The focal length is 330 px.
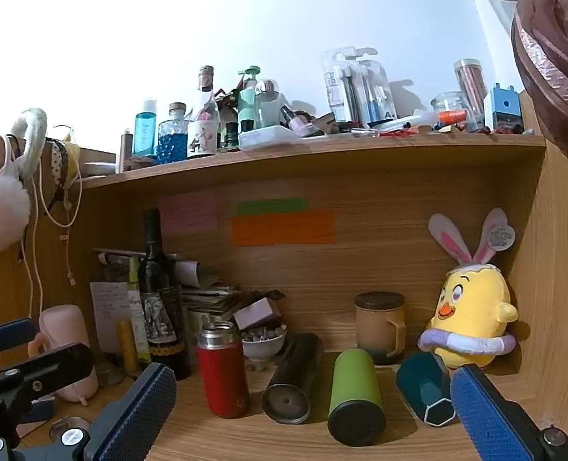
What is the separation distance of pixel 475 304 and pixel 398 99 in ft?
1.383

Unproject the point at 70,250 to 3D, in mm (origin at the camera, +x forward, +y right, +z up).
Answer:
(526, -408, -22)

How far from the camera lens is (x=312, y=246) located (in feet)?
2.087

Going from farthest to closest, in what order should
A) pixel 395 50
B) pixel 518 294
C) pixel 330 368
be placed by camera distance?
pixel 395 50 → pixel 330 368 → pixel 518 294

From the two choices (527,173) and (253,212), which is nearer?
(527,173)

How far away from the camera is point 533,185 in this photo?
1.227ft

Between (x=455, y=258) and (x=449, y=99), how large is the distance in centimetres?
28.9

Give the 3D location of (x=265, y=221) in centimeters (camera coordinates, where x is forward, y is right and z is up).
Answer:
(65.8, -3.7, 1.8)

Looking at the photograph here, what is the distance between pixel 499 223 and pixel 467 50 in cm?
39.3

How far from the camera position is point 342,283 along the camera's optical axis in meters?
0.624

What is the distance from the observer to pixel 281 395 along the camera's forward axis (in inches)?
14.95

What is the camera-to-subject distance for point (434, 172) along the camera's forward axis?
57.0cm

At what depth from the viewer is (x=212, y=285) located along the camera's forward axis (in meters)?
0.648

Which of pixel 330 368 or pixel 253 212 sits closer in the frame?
pixel 330 368

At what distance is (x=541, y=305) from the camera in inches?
13.64

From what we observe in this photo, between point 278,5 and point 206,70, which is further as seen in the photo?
point 278,5

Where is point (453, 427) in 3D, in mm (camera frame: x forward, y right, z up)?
(310, 209, -240)

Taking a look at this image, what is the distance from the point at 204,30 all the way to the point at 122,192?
0.442 meters

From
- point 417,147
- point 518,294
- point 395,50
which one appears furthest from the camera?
point 395,50

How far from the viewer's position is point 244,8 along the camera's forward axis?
2.187 ft

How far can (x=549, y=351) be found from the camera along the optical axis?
0.307 m

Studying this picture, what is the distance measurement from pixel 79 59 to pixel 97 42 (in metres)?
0.083

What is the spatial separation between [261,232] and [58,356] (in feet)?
1.789
